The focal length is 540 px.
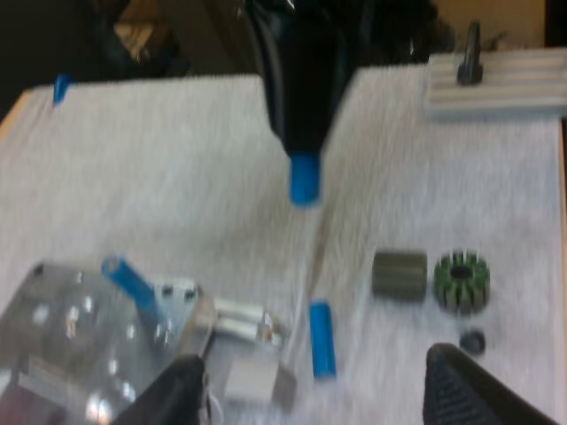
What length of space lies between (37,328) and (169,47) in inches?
65.59

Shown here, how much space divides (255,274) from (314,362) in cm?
11.3

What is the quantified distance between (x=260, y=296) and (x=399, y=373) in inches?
5.57

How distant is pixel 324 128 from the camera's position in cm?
24.7

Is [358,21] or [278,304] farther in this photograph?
[278,304]

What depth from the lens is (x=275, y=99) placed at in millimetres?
244

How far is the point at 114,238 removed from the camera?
0.578 m

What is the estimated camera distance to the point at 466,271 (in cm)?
41.0

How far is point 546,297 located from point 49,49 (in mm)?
1220

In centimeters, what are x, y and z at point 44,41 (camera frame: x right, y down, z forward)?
(-57.3, -41.7, 125.0)

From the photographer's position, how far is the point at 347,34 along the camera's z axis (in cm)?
20.6

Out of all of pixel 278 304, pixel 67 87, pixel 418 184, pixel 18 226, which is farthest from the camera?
pixel 67 87

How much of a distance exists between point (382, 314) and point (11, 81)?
38.07 inches

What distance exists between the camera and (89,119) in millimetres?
718

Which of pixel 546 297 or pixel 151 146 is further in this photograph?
pixel 151 146

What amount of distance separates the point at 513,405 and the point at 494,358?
35.2 centimetres

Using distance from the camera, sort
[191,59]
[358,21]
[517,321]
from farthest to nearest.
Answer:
1. [191,59]
2. [517,321]
3. [358,21]

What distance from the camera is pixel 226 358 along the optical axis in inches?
18.13

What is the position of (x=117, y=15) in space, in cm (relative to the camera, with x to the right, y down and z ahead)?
(-61.7, -72.3, 190.0)

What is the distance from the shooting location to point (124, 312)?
1.457 ft

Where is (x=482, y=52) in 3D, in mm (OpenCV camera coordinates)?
(201, -181, 581)

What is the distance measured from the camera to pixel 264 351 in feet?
1.492

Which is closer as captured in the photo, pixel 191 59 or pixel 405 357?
pixel 405 357
